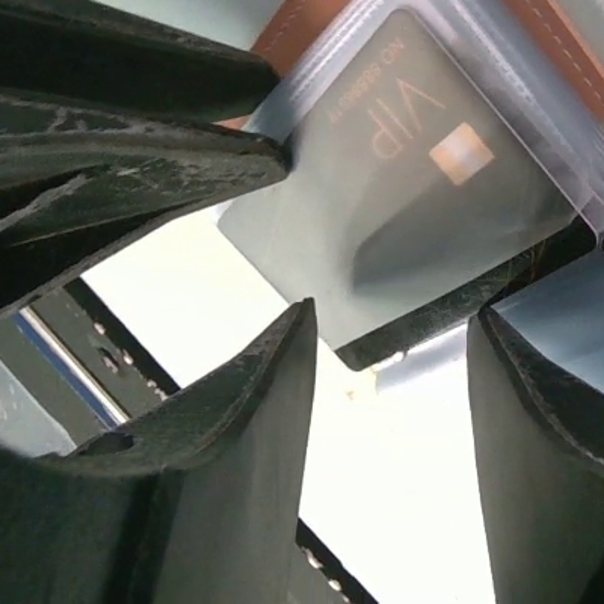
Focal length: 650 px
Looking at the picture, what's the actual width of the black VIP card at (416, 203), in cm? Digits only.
5.5
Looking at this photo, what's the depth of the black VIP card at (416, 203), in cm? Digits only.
13.6
